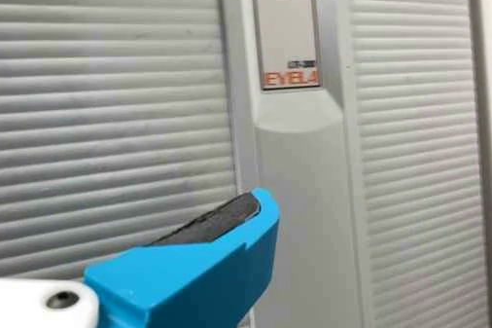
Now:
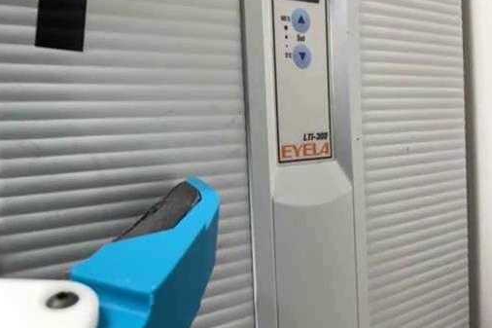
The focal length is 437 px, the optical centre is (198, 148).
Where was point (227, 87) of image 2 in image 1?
[201, 11]
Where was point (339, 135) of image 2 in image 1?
[327, 63]
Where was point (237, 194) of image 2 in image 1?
[218, 120]
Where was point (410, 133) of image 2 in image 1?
[408, 62]
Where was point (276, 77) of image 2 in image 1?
[255, 2]
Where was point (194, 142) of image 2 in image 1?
[170, 67]
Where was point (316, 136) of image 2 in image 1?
[302, 64]
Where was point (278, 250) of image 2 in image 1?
[265, 179]
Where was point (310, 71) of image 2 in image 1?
out of view
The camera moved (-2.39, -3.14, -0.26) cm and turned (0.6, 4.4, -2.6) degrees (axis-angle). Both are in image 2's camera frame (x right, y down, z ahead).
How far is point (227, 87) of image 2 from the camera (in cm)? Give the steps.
Match in image 1: (201, 11)
Lens distortion: small
With the camera's turn undone = (201, 11) rotated by (-0.6, -4.4, 2.6) degrees = (174, 15)
Parallax in y = 15 - 87 = -72 px
Pixels from centre = 15 - 148 = -133 px
Depth = (focal length * move down - pixels from centre * move ahead) / parallax = (437 * (-3.14) - (-133) * (-0.26)) / (-72) = (-1372.18 - 34.58) / (-72) = -1406.76 / (-72) = 19.5 cm
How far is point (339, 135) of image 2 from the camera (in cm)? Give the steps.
Match in image 1: (327, 63)
Lens distortion: small
With the camera's turn undone = (327, 63) rotated by (-0.6, -4.4, 2.6) degrees = (295, 74)
Parallax in y = 74 - 135 = -61 px
Pixels from centre = 74 - 148 = -74 px
Depth = (focal length * move down - pixels from centre * move ahead) / parallax = (437 * (-3.14) - (-74) * (-0.26)) / (-61) = (-1372.18 - 19.24) / (-61) = -1391.42 / (-61) = 22.8 cm
